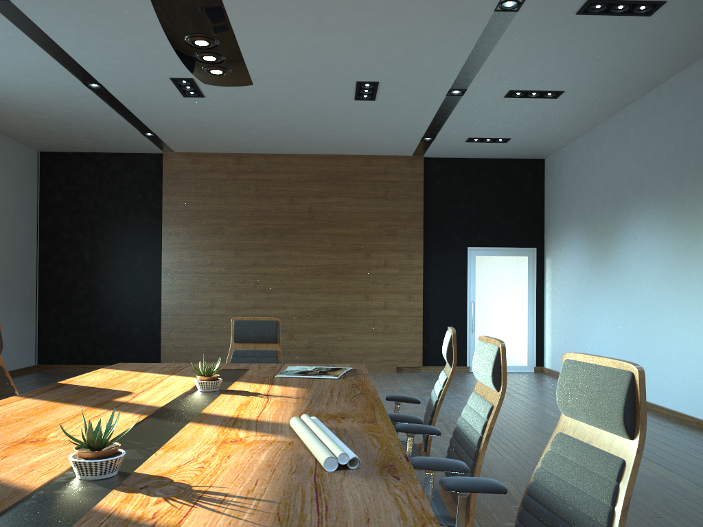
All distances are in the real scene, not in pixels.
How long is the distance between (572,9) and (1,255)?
8430 mm

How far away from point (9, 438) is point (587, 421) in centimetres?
191

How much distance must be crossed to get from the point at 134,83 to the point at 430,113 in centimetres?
368

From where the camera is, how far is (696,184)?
243 inches

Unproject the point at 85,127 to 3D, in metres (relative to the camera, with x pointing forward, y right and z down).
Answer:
(8.80, -3.85, -2.38)

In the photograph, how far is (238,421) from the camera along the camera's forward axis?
7.87 feet

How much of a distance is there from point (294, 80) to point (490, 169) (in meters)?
4.82

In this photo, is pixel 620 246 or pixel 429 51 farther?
pixel 620 246

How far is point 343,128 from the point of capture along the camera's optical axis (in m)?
8.77

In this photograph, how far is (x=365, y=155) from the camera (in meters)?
10.4

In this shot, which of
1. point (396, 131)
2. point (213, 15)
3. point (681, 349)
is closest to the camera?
point (213, 15)

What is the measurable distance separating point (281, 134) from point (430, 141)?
2.29 metres

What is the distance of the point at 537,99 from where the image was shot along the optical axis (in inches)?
292

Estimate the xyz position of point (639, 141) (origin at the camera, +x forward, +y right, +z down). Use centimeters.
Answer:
(732, 347, -180)

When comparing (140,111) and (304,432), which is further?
(140,111)

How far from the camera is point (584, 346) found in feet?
29.1

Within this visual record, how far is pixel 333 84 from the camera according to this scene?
695 centimetres

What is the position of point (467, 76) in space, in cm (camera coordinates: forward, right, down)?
(667, 128, -236)

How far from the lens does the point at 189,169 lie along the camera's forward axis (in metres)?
10.3

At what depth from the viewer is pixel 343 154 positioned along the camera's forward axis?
10.3 m

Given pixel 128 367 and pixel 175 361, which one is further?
pixel 175 361

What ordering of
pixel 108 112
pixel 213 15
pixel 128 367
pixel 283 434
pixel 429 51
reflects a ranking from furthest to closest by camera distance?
pixel 108 112, pixel 429 51, pixel 128 367, pixel 213 15, pixel 283 434

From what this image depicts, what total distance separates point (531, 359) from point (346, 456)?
30.8 ft
